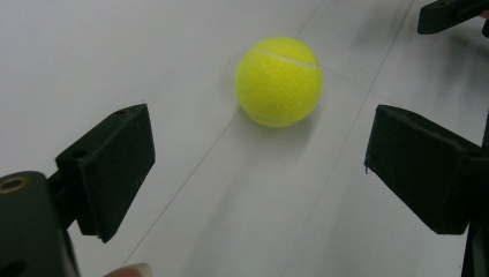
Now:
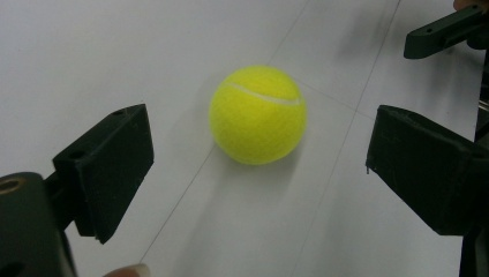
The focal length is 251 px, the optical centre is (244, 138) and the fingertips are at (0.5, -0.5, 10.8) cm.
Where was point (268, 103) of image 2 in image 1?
[289, 63]
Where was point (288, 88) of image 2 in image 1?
[307, 54]
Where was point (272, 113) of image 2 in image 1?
[293, 73]
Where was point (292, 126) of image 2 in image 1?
[310, 86]
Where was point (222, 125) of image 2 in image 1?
[247, 84]
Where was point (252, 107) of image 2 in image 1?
[274, 67]
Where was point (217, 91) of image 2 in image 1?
[244, 58]
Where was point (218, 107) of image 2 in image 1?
[244, 70]
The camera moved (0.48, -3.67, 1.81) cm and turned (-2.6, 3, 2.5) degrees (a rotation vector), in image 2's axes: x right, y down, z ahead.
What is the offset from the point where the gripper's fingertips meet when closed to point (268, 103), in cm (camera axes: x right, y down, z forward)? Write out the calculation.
Same point in image 1: (289, 63)
Lens distortion: small
Corrected for the turn = (289, 63) rotated by (2.6, -3, -2.5) degrees = (273, 49)
Disparity in y = 49 - 103 = -54 px
Pixels from centre = 49 - 138 = -89 px
Depth = (focal length · move down - pixels from centre · move ahead) / disparity = (251 · (-3.67) - (-89) · 1.81) / (-54) = (-921.17 - (-161.09)) / (-54) = -760.08 / (-54) = 14.1 cm
Right of the camera = (x - centre x) · depth / focal length = (268 - 244) · 14.1 / 251 = 1.3 cm
Down from the camera = (y - centre y) · depth / focal length = (103 - 138) · 14.1 / 251 = -2.0 cm
From the fingertips = (right, down, depth) - fingertips = (1.3, -2.0, 14.1) - (0.5, -0.5, 10.8) = (0.8, -1.5, 3.3) cm
Would the fingertips close on that exact spot? no
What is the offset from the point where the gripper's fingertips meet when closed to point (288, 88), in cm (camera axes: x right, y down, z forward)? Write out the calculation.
Same point in image 1: (307, 54)
Lens distortion: small
Corrected for the turn = (307, 54) rotated by (2.6, -3, -2.5) degrees = (290, 40)
Disparity in y = 40 - 88 = -48 px
Pixels from centre = 40 - 138 = -98 px
Depth = (focal length · move down - pixels from centre · move ahead) / disparity = (251 · (-3.67) - (-98) · 1.81) / (-48) = (-921.17 - (-177.38)) / (-48) = -743.79 / (-48) = 15.5 cm
Right of the camera = (x - centre x) · depth / focal length = (288 - 244) · 15.5 / 251 = 2.7 cm
Down from the camera = (y - centre y) · depth / focal length = (88 - 138) · 15.5 / 251 = -3.1 cm
From the fingertips = (right, down, depth) - fingertips = (2.7, -3.1, 15.5) - (0.5, -0.5, 10.8) = (2.2, -2.6, 4.7) cm
Would the fingertips close on that exact spot? no
